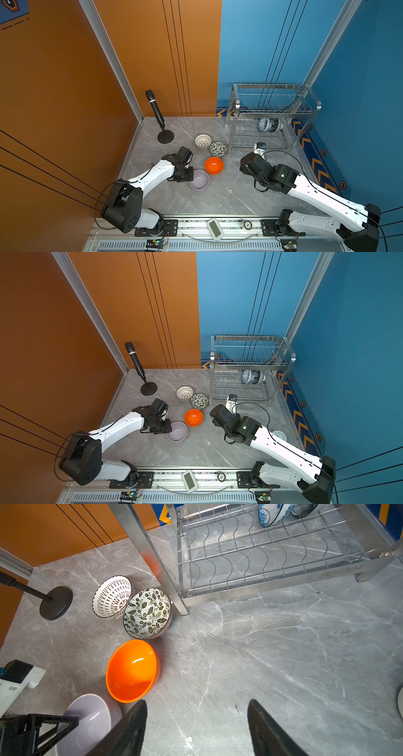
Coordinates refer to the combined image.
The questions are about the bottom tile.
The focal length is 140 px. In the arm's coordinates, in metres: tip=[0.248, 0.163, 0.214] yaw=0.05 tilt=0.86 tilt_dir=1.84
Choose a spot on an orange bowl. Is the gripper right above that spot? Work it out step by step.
Orange bowl: pixel (133, 671)
Where the gripper would land: (222, 694)
Error right in the image ~ -0.191 m
Error up in the image ~ 0.040 m
Image right, in the arm's axes = (cos(yaw), sin(yaw)) = (cos(0.05), sin(0.05)) = (0.999, 0.050)
Image up, in the arm's axes = (-sin(yaw), cos(yaw)) = (-0.050, 0.999)
Move = error right * image right + error up * image up = -0.191 * (0.999, 0.050) + 0.040 * (-0.050, 0.999) = (-0.193, 0.030) m
Target = tip + move = (0.248, 0.163) + (-0.193, 0.030) = (0.055, 0.193) m
Distance to move = sqrt((-0.193)**2 + 0.030**2) = 0.195 m
Lined up (within 0.02 m)? 0.195 >= 0.02, so no
